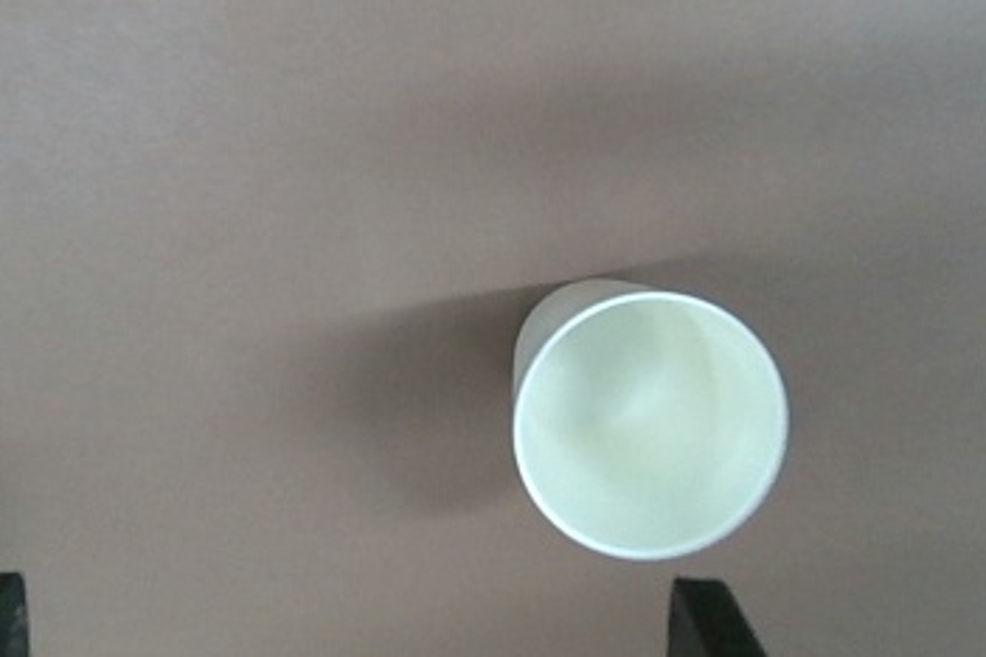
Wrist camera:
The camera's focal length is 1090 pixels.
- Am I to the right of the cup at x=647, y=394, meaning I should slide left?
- Nope
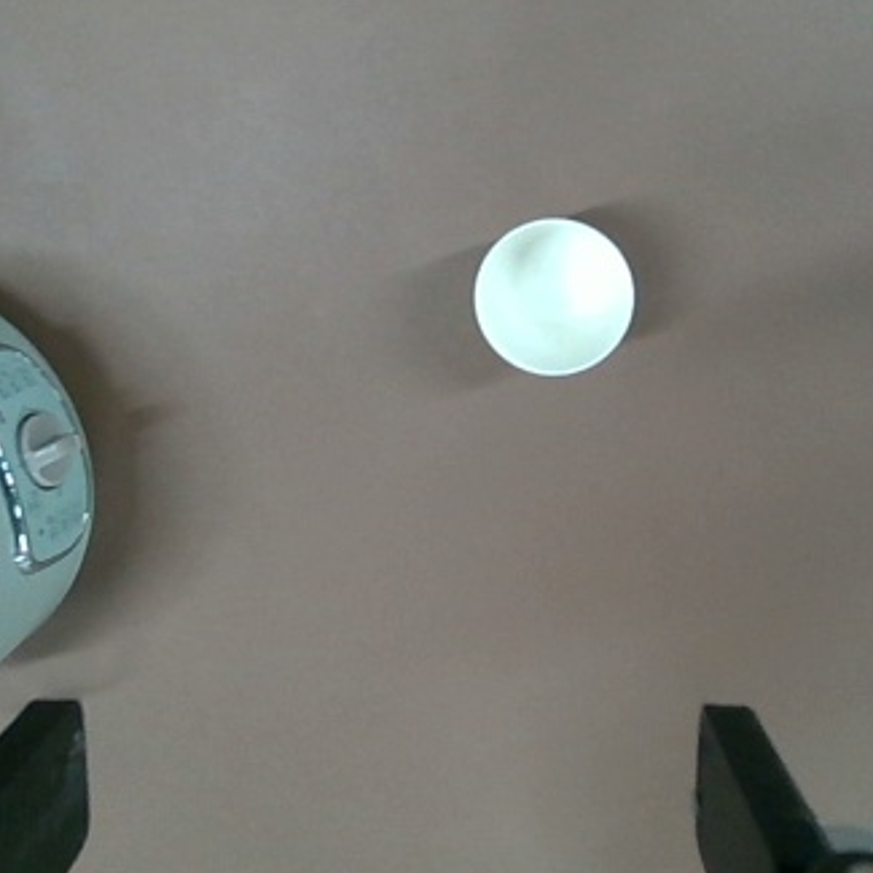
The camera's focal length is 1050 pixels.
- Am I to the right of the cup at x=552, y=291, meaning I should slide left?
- Nope
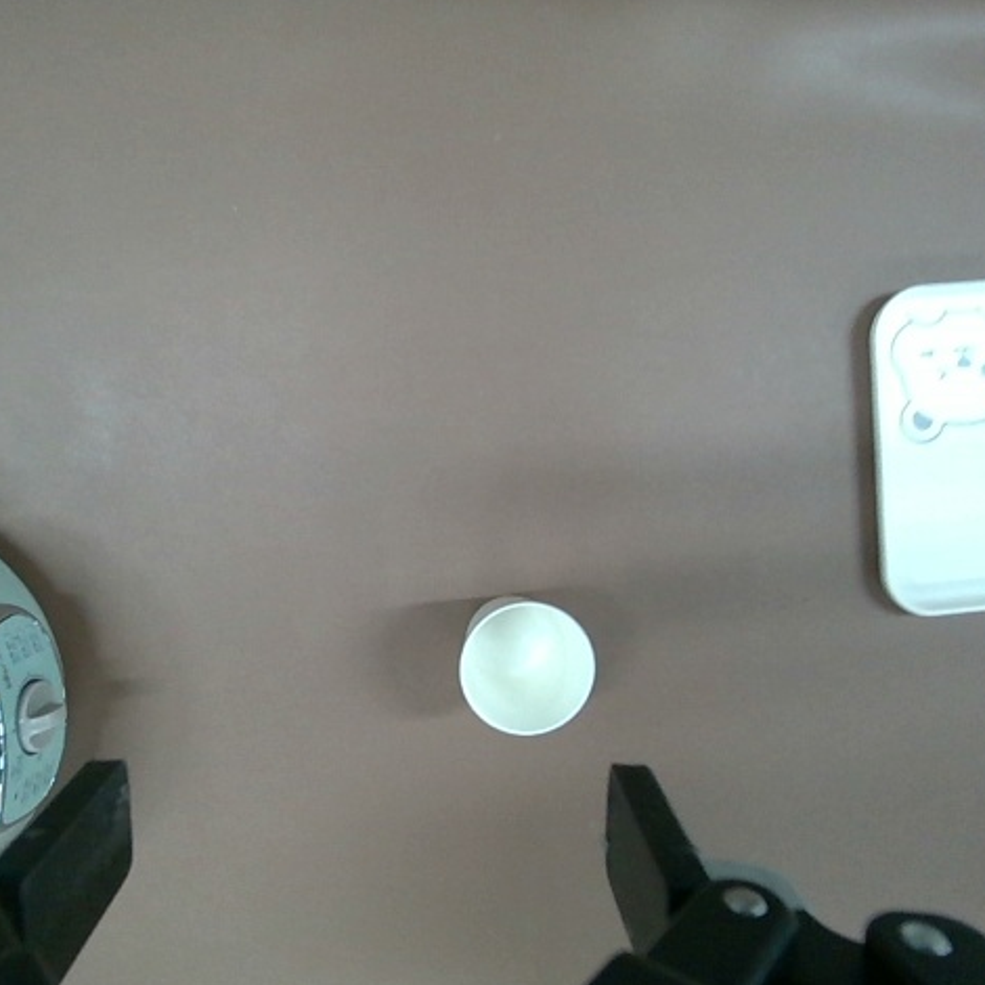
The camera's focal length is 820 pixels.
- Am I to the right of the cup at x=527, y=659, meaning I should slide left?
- Nope
